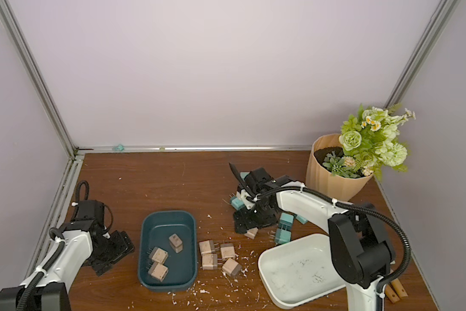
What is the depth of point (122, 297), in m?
0.876
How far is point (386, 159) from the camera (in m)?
0.849
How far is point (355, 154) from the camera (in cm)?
87.3
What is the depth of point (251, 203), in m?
0.903
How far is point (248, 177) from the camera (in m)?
0.850
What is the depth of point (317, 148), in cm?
105.2
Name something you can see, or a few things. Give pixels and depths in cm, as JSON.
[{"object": "pink plug held", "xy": [158, 254], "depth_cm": 91.6}, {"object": "green artificial flower plant", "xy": [368, 140], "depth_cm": 87.1}, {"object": "dark teal storage tray", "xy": [157, 227], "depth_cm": 99.5}]
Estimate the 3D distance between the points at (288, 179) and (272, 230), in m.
0.292
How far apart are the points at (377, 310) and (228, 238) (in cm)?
46.9
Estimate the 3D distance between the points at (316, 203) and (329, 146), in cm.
51.1
